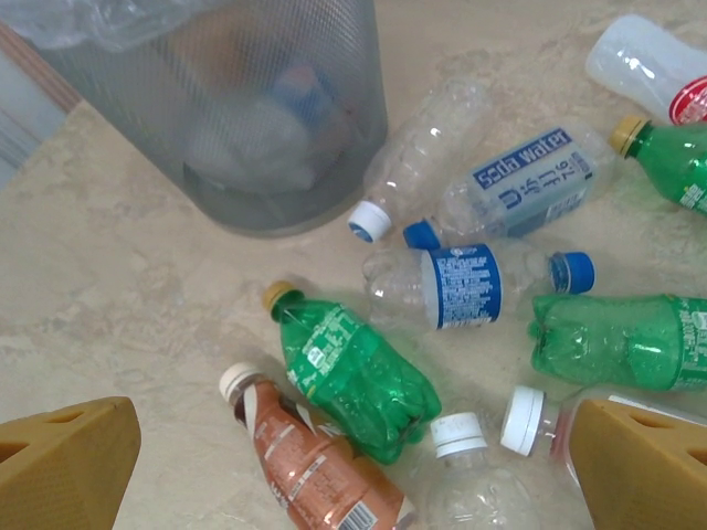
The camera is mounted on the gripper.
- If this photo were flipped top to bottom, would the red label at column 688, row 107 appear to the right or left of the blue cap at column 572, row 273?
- right
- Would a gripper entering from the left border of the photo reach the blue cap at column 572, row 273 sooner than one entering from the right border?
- no
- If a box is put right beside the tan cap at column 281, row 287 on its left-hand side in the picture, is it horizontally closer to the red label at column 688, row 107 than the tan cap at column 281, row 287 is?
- no
